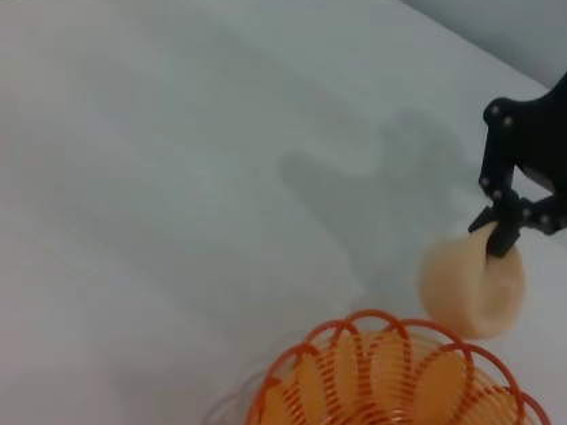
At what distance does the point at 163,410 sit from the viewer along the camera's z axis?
0.387m

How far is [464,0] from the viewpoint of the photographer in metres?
0.924

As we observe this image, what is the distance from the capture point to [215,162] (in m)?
0.554

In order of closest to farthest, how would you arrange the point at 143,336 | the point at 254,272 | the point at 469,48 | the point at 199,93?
1. the point at 143,336
2. the point at 254,272
3. the point at 199,93
4. the point at 469,48

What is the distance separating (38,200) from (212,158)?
0.137m

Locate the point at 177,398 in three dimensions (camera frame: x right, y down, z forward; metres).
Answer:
(-0.050, 0.088, 0.395)

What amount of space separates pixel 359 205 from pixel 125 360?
24.1cm

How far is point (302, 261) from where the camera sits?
51.3cm

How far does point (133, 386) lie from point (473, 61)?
2.064ft

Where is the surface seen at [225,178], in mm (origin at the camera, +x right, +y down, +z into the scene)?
(-39, -22, 544)

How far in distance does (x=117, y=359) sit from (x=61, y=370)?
2.8 centimetres

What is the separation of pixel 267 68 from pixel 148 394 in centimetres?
36.4

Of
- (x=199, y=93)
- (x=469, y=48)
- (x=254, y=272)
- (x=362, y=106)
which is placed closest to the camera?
(x=254, y=272)

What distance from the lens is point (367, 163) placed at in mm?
638

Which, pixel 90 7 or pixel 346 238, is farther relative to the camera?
pixel 90 7

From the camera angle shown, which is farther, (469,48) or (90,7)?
(469,48)

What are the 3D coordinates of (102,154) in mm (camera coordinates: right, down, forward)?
(-112, -36, 510)

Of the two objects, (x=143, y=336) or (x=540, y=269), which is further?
(x=540, y=269)

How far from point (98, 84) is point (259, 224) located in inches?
6.01

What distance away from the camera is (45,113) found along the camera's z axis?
51.7 centimetres

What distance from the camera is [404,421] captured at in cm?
42.9

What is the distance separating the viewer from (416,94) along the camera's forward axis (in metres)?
0.772

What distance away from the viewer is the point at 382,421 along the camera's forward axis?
1.398 feet
